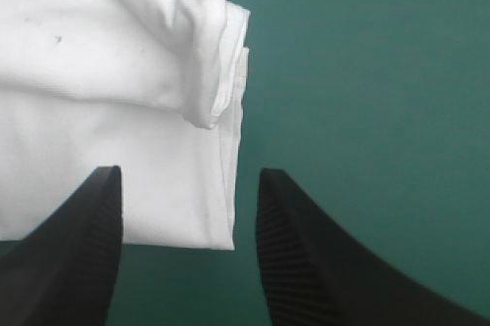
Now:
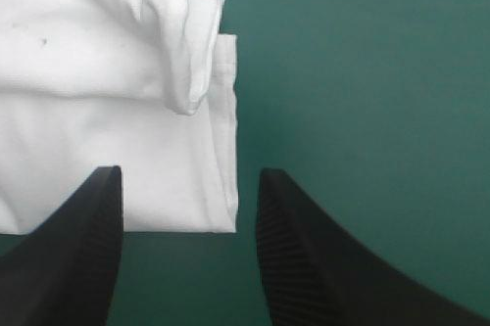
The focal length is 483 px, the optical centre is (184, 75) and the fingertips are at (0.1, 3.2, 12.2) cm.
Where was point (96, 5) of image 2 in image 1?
[120, 6]
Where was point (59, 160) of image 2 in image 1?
[58, 164]
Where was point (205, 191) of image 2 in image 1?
[208, 206]
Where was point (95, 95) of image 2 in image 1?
[107, 100]
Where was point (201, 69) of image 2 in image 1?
[223, 83]
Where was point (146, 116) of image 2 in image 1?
[155, 125]
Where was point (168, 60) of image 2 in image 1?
[198, 71]
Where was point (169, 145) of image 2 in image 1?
[175, 157]
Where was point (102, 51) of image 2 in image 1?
[120, 55]
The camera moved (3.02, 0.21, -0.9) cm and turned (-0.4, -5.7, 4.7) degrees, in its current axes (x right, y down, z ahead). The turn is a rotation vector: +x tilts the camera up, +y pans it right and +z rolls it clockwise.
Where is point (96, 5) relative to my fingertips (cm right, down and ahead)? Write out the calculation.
In image 1: (120, 6)
Lens distortion: small
With the camera's turn undone = (120, 6) rotated by (0.4, 5.7, -4.7) degrees = (163, 7)
Parallax in x = 163 − 96 = 67 px
Pixels from centre = 163 − 184 = -21 px
Depth = (focal length × move right − pixels from centre × move ahead) / parallax = (483 × 3.02 − (-21) × (-0.9)) / 67 = (1458.66 − 18.9) / 67 = 1439.76 / 67 = 21.5 cm
Right of the camera = (x − centre x) × depth / focal length = (96 − 184) × 21.5 / 483 = -3.9 cm
Down from the camera = (y − centre y) × depth / focal length = (5 − 75) × 21.5 / 483 = -3.1 cm
Offset = (right, down, depth) − fingertips = (-3.9, -3.1, 21.5) − (0.1, 3.2, 12.2) = (-4.0, -6.3, 9.3) cm
Would the fingertips close on that exact spot? no
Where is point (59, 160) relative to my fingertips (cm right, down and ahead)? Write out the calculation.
In image 1: (58, 164)
Lens distortion: small
With the camera's turn undone = (58, 164) rotated by (0.4, 5.7, -4.7) degrees = (116, 167)
Parallax in x = 116 − 59 = 57 px
Pixels from centre = 116 − 184 = -68 px
Depth = (focal length × move right − pixels from centre × move ahead) / parallax = (483 × 3.02 − (-68) × (-0.9)) / 57 = (1458.66 − 61.2) / 57 = 1397.46 / 57 = 24.5 cm
Right of the camera = (x − centre x) × depth / focal length = (59 − 184) × 24.5 / 483 = -6.3 cm
Down from the camera = (y − centre y) × depth / focal length = (160 − 75) × 24.5 / 483 = 4.3 cm
Offset = (right, down, depth) − fingertips = (-6.3, 4.3, 24.5) − (0.1, 3.2, 12.2) = (-6.4, 1.1, 12.3) cm
Would the fingertips close on that exact spot? no
